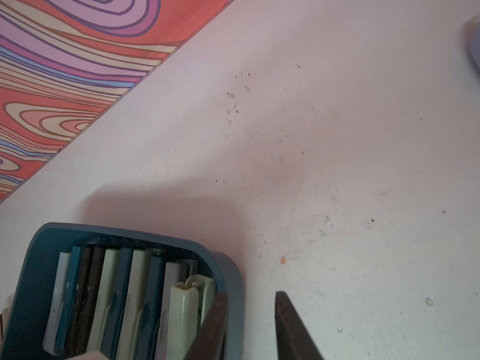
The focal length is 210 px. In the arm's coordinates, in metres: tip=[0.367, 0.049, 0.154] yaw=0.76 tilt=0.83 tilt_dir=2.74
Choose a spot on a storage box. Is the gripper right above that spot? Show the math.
Storage box: pixel (34, 276)
Spot straight below the gripper: (305, 274)
Gap right in the image: about -0.402 m
Gap up in the image: about -0.017 m
Image right, in the arm's axes = (cos(yaw), sin(yaw)) = (cos(0.76), sin(0.76)) = (0.725, 0.689)
Image up, in the arm's axes = (-sin(yaw), cos(yaw)) = (-0.689, 0.725)
Move = gap right * image right + gap up * image up = -0.402 * (0.725, 0.689) + (-0.017) * (-0.689, 0.725) = (-0.280, -0.289) m
New position = tip + move = (0.367, 0.049) + (-0.280, -0.289) = (0.087, -0.240) m
Length of the move = sqrt((-0.280)^2 + (-0.289)^2) = 0.402 m
Lined up (within 0.02 m)? 0.402 >= 0.02, so no
